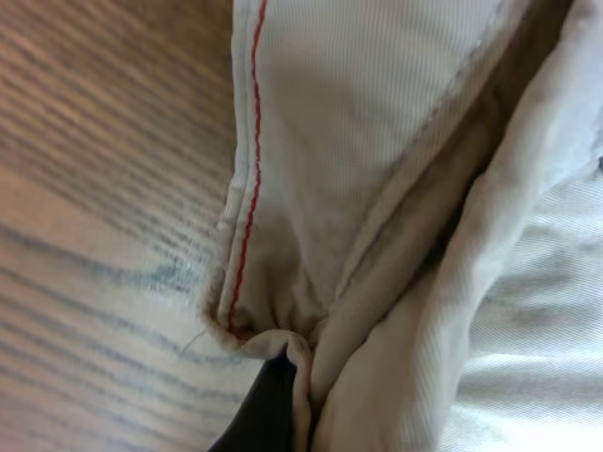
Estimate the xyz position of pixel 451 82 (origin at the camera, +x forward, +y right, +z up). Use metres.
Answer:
(0.076, 0.029, 0.027)

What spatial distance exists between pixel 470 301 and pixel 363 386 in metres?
0.027

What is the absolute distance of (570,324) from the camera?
0.295 ft

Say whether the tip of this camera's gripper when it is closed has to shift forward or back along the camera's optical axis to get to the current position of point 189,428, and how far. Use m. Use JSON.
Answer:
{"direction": "forward", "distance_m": 0.019}

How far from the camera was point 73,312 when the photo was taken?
0.103 metres

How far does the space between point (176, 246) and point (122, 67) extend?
0.039 metres

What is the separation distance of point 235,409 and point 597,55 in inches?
4.56

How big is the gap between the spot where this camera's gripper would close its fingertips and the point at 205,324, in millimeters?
30

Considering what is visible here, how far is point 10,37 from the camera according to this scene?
0.270 feet

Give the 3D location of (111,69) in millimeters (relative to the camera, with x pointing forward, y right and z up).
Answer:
(83, -38, 31)

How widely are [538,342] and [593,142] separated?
4.6cm

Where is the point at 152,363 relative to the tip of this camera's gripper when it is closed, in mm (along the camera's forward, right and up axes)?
(12, -43, -2)

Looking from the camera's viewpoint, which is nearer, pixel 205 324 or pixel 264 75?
pixel 264 75

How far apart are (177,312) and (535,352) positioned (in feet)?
0.285

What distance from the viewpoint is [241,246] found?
0.304 ft

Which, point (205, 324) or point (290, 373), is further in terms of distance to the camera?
point (205, 324)

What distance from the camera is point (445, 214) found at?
0.269ft

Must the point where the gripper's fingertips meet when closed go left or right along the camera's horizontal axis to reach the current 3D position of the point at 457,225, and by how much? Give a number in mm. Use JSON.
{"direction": "right", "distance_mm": 28}

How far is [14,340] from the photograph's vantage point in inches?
4.20

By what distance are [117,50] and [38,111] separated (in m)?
0.022

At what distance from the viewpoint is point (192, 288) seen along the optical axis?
99mm

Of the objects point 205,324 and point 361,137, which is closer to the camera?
point 361,137

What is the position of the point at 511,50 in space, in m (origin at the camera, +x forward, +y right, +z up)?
(0.075, 0.040, 0.033)

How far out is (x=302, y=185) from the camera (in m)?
0.085

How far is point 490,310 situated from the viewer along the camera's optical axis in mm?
91
